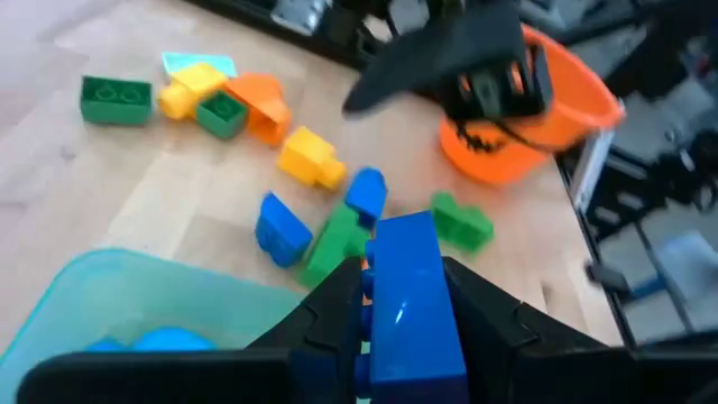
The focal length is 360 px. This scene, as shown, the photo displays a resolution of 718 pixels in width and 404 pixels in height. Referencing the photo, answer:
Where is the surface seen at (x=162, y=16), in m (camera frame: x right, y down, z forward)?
(-0.221, -0.209, 0.397)

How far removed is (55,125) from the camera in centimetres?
27.4

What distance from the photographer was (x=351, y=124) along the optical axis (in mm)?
407

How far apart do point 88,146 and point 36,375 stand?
30.3cm

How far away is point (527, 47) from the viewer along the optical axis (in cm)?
16.5

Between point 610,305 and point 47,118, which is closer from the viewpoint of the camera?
point 47,118

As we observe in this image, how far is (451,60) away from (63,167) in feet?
0.903

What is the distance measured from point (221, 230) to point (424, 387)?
23.6 centimetres

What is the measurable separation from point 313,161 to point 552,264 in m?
0.280

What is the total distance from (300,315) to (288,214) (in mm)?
201

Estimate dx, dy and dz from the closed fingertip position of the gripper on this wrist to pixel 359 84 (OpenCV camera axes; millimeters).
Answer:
(-11, -67, 33)

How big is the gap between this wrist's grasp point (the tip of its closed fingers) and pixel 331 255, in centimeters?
15.6

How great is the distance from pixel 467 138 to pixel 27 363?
367 mm

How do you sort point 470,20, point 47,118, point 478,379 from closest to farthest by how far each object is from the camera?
1. point 478,379
2. point 470,20
3. point 47,118

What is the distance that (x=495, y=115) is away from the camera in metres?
0.193

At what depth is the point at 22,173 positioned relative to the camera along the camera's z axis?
0.245 metres

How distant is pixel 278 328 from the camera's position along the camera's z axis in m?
0.065

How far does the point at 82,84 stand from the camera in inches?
10.78

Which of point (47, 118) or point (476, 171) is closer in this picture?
point (47, 118)

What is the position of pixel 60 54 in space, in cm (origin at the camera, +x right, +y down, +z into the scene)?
(-26.4, -13.3, 31.5)

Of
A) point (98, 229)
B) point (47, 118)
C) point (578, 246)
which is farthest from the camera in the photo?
point (578, 246)

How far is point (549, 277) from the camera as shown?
0.377 m

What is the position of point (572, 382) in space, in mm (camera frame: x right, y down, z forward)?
(26, 22, 45)

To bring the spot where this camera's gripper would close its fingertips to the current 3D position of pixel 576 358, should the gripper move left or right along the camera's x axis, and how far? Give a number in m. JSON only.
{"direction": "right", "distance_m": 0.016}

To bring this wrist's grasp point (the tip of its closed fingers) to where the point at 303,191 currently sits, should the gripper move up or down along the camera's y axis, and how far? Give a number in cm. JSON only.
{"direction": "up", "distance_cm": 3.2}

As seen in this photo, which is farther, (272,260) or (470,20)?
(272,260)

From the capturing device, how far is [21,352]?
5.70 inches
